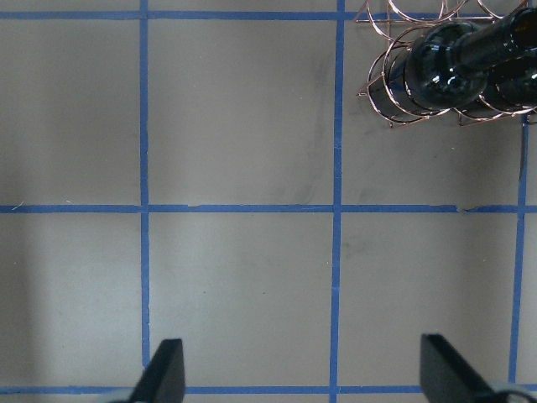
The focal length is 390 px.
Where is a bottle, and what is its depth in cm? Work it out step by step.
Position in the image: (440, 75)
Endpoints: (445, 23), (467, 103)
Span in the image = √((467 - 445)² + (103 - 23)²) = 83 px
True span ≈ 6.8 cm
Distance = focal length · true span / span in the image = 390 · 6.8 / 83 = 32.0 cm
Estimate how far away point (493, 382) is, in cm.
51.1
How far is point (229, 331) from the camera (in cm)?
50.2
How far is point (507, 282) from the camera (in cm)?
50.2
